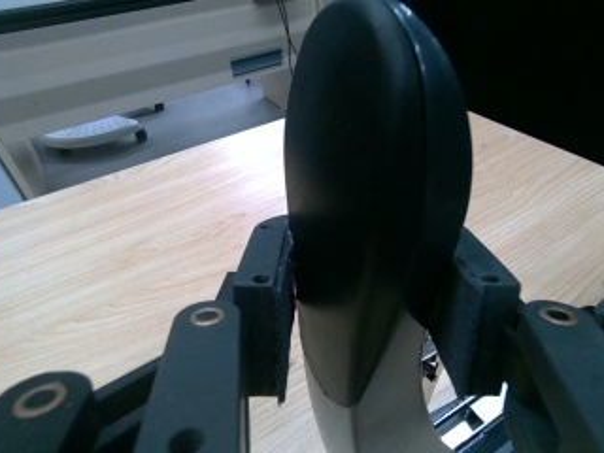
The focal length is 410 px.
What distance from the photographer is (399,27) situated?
6.7 centimetres

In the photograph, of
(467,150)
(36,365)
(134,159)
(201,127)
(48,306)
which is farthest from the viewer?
(201,127)

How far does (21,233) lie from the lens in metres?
0.460

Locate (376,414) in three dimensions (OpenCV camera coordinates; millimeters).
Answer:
(17, 42, 91)

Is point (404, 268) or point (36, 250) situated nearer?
point (404, 268)

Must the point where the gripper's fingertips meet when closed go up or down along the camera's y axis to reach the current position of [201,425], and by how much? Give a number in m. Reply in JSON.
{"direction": "down", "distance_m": 0.016}

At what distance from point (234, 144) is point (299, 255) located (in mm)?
505

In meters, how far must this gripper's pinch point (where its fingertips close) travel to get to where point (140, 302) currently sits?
0.303

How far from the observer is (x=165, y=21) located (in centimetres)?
138.3

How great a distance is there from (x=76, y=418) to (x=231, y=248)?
0.362 meters

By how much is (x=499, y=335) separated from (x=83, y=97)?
157.0cm

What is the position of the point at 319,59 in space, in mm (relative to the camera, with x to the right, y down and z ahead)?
(4, -34, 83)

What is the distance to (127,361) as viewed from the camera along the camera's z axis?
32.0 centimetres

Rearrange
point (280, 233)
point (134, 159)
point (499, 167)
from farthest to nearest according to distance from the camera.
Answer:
point (134, 159) → point (499, 167) → point (280, 233)

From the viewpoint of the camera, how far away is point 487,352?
7.5 cm

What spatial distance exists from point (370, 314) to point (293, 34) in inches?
64.83

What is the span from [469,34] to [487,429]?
4.326 ft

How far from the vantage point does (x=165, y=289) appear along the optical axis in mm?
376

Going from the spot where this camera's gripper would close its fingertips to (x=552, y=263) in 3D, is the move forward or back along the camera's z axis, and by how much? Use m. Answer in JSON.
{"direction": "forward", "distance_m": 0.247}

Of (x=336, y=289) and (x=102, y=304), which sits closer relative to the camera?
(x=336, y=289)

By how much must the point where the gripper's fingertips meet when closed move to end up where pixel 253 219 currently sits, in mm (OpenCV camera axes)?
(-64, -15, 331)

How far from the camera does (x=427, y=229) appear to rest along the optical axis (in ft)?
0.237

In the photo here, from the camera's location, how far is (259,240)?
9.6 cm

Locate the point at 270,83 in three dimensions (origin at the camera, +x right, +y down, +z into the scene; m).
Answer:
(-0.157, -0.726, 2.089)

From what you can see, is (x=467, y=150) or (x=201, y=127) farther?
(x=201, y=127)

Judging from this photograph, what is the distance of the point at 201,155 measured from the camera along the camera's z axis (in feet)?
1.848

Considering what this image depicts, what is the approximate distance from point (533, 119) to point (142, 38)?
126.0 cm
